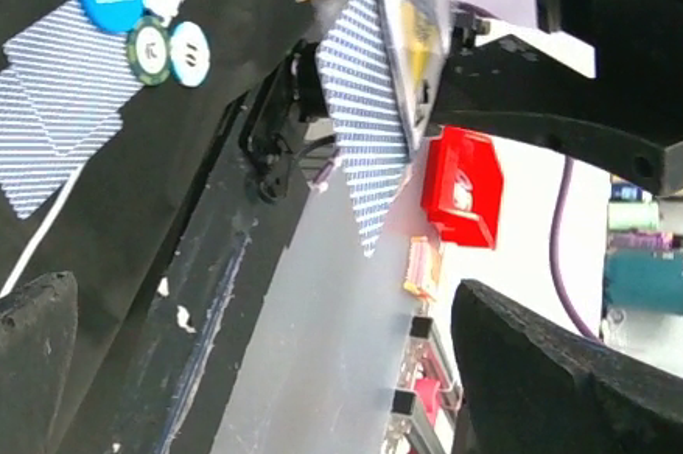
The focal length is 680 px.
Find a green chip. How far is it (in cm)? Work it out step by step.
Position in the image: (148, 39)
Opposite edges: (147, 16), (147, 84)
Span in the image = 84 - 16 = 68 px
Actual span ≈ 3.9 cm
Depth = focal length × actual span / span in the image = 680 × 3.9 / 68 = 39.0 cm
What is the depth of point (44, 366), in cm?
12.7
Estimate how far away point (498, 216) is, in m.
1.003
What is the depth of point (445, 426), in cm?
102.3
